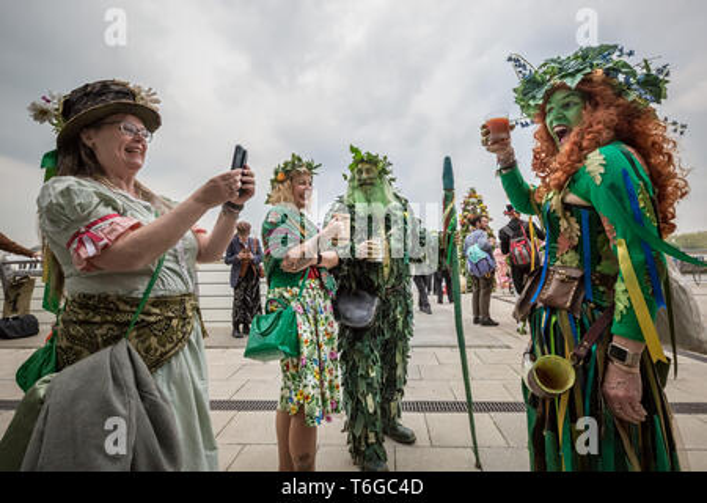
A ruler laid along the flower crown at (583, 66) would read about forty-six centimetres.
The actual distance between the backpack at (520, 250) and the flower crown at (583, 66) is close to three hundred thirty-five centimetres.
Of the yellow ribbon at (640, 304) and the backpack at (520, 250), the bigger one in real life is the backpack.
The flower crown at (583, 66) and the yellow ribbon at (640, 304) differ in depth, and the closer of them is the yellow ribbon.
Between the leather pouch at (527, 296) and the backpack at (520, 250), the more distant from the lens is the backpack.
